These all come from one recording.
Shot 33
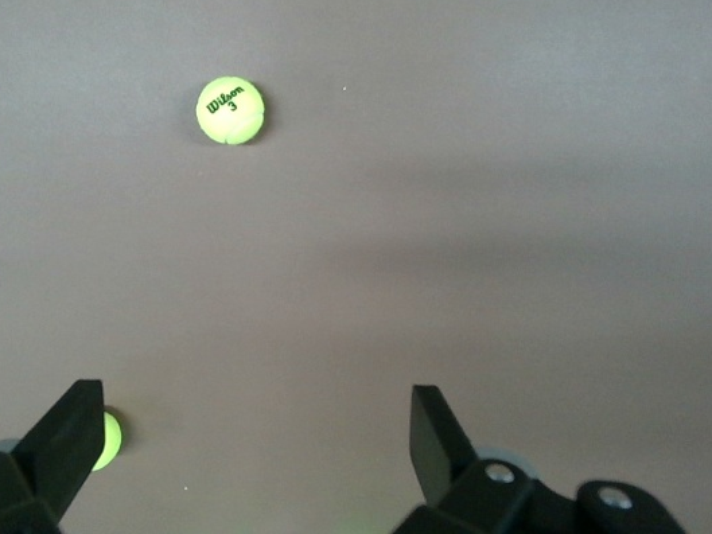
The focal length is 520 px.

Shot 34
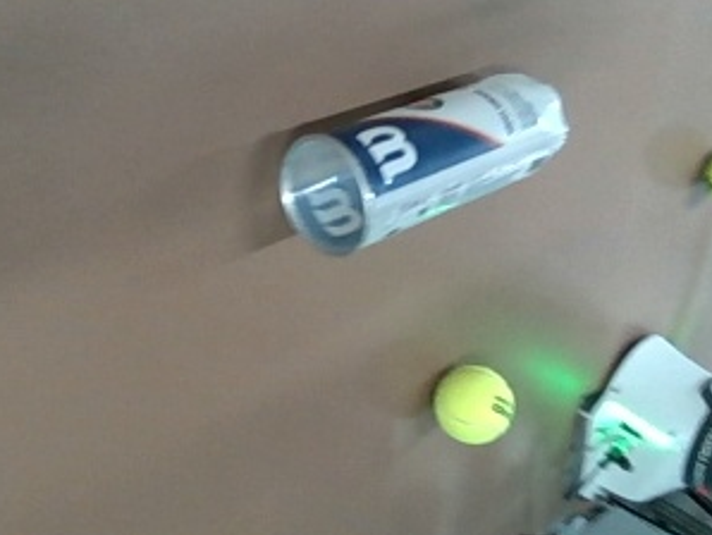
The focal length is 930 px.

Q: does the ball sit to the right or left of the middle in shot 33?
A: left
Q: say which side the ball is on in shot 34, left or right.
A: right
